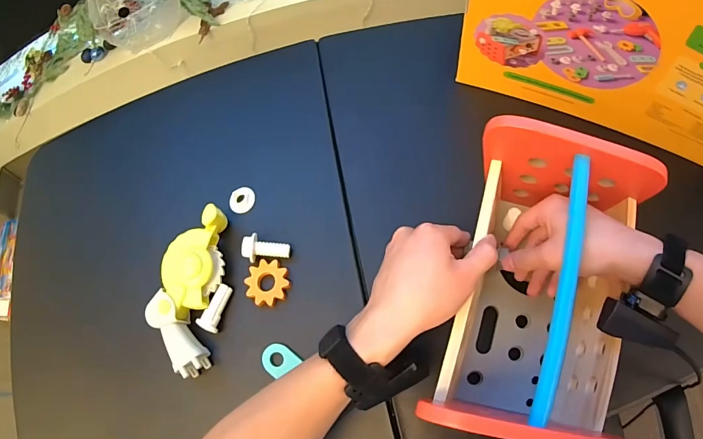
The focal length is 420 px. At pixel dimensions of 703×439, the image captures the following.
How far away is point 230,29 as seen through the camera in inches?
49.29

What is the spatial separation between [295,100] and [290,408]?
0.420 m

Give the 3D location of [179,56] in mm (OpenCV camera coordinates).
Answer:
(-599, -561, 1280)

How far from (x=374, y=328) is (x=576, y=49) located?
15.11 inches

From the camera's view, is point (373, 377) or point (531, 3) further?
point (531, 3)

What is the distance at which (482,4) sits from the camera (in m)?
0.405

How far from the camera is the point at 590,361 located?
327mm

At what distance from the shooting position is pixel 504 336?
0.404 metres

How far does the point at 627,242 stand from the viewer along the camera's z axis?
27.6cm

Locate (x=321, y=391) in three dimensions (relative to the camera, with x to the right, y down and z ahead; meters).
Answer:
(-0.024, 0.128, 0.297)

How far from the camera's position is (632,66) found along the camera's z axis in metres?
0.386

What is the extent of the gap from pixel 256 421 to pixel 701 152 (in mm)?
642

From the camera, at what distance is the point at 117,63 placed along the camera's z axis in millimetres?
1265

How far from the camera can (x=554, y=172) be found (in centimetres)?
35.9

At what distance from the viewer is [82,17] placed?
1181mm

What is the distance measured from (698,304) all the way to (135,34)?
1620 mm

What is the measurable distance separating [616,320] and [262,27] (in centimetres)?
132.9

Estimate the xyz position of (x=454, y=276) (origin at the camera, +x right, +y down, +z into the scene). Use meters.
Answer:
(0.081, 0.045, 0.322)

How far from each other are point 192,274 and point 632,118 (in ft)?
1.930
